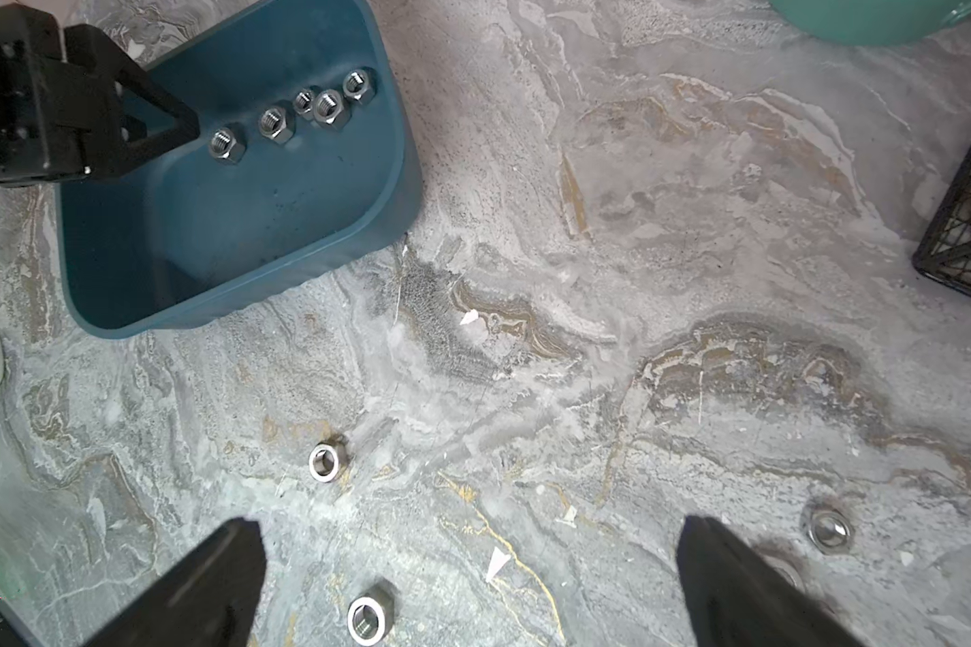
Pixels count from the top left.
Prompt: If the gripper moved right, as seen from its wrist camera, would that carry it toward the nut at (330, 106)?
Response: no

Prompt: If this photo were rotated 180 degrees, which side would the nut at (330, 106) be on, right or left?
Response: right

